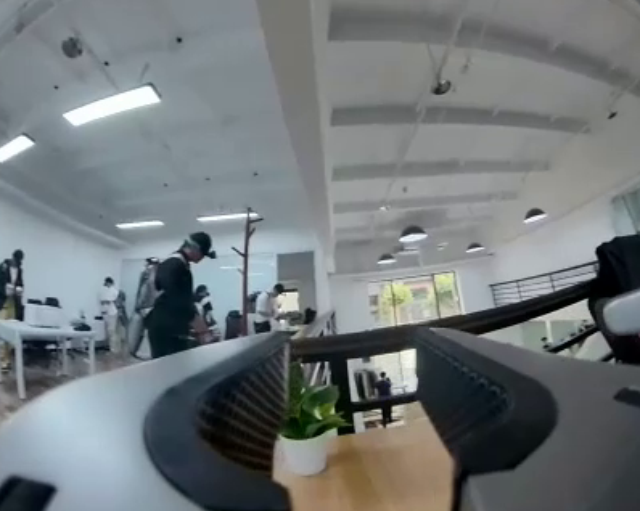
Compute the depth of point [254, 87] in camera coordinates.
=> 2.70 meters or so.
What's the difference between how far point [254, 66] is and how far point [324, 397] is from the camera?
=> Roughly 1.81 meters.
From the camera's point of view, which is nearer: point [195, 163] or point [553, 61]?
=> That would be point [553, 61].
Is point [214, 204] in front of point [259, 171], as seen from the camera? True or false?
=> False.
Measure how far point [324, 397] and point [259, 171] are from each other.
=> That's roughly 4.82 meters.
